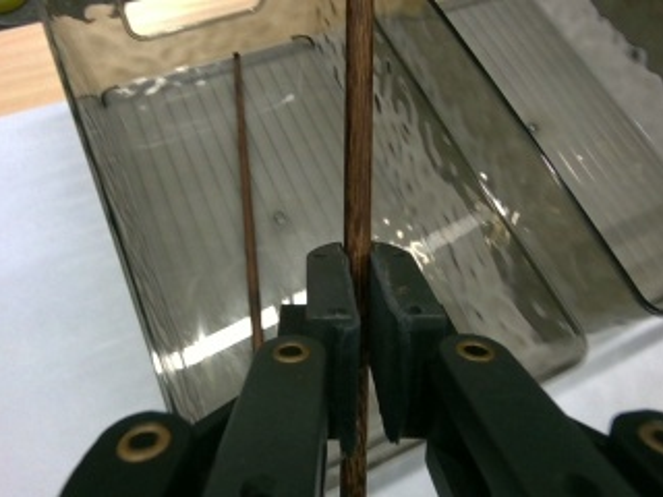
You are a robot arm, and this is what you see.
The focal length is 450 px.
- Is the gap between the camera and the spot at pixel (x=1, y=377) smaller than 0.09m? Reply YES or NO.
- NO
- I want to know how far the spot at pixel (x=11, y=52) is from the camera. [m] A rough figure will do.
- 0.31m
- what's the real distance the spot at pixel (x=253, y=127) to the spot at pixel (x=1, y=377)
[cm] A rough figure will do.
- 20cm
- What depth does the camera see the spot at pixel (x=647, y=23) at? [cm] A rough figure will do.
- 29cm
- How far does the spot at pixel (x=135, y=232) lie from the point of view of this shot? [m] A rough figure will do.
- 0.24m
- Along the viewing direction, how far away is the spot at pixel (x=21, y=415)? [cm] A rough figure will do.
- 21cm
